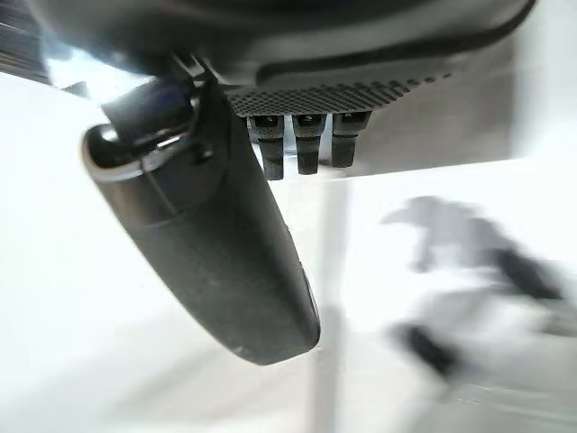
**If I'm looking through this camera, how far away is the point at x=157, y=200? No need to be exact.**
46 millimetres

**I need to know which is nearer the camera, the point at x=347, y=380 or the point at x=233, y=20.**
the point at x=233, y=20

**Give me the depth of the point at x=140, y=172. No need to be exact.**
44 millimetres

